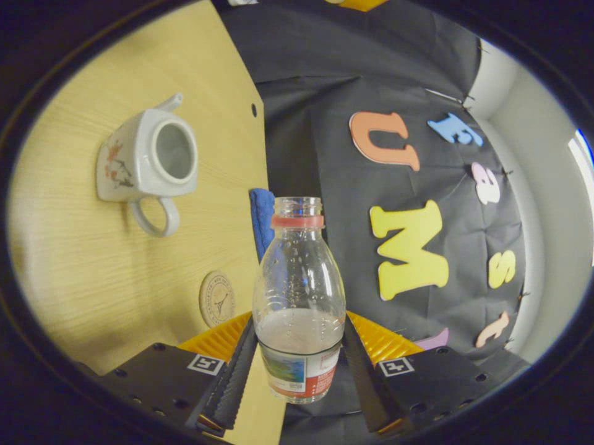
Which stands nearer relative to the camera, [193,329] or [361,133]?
[193,329]

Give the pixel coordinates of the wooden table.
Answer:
(90,278)

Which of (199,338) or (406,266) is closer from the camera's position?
(199,338)

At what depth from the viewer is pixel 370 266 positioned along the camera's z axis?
637 mm

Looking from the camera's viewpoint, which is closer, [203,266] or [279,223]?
[279,223]

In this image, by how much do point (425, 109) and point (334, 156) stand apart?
74.4cm

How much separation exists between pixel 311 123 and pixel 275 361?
2.896ft

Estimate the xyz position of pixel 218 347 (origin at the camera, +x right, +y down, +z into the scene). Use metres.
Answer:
(-0.044, 0.077, 0.082)

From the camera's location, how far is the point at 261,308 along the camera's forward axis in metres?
0.11

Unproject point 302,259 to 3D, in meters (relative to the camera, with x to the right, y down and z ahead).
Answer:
(0.003, 0.024, 0.110)

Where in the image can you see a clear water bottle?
[299, 272]

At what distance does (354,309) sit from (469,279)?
21.96 inches

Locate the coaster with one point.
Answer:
(216, 300)

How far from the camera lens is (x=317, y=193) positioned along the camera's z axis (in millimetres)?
701

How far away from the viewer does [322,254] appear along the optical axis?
0.12m

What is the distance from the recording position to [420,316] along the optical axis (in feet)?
1.85

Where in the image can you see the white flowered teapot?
[146,164]

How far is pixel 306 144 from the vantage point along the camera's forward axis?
74.0 centimetres

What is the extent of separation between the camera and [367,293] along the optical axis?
61.6 cm

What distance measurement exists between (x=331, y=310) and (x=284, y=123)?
858 millimetres

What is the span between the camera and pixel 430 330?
1.743 feet
